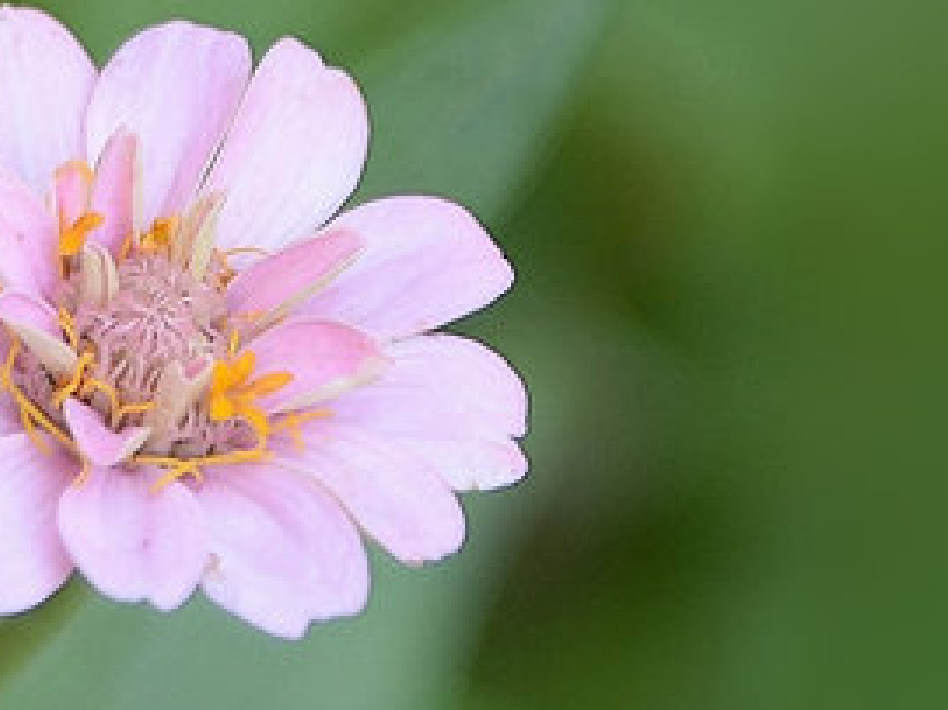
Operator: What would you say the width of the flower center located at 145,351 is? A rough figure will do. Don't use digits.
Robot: Two centimetres
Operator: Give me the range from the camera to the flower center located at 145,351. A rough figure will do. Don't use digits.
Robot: Twenty-six centimetres
